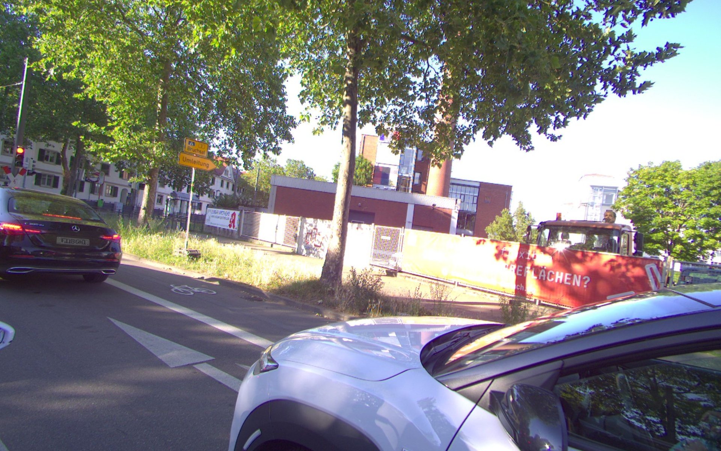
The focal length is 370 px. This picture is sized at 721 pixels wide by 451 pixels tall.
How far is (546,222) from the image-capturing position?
11113 millimetres

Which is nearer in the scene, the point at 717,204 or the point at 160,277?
the point at 160,277

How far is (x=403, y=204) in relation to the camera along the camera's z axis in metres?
29.4

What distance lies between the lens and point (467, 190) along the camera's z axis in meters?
66.3

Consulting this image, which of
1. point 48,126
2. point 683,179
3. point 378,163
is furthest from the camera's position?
point 378,163

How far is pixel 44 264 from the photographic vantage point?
207 inches

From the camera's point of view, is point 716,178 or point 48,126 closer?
point 716,178

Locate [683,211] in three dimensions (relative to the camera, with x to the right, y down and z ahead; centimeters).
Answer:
(2102, -155, 2423)

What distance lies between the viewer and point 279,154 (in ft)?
60.8

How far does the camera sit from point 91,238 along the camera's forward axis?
583 cm

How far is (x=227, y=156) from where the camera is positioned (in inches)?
778

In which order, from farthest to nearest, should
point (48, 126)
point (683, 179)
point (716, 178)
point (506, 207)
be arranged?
1. point (506, 207)
2. point (48, 126)
3. point (683, 179)
4. point (716, 178)

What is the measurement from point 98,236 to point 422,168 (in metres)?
59.8

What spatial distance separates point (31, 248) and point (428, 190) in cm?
5240

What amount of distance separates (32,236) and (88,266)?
2.59ft

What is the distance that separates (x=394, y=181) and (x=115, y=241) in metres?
49.4

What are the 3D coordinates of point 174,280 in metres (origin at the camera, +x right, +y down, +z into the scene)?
(-4.20, 0.97, 8.26)

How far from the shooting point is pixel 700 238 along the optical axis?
22556mm

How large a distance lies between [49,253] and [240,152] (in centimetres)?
1405

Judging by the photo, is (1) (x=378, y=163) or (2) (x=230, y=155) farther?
(1) (x=378, y=163)

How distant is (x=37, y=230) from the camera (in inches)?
207

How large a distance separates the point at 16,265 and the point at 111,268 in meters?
1.20

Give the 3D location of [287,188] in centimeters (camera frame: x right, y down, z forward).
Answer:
(-598, -368, 2982)
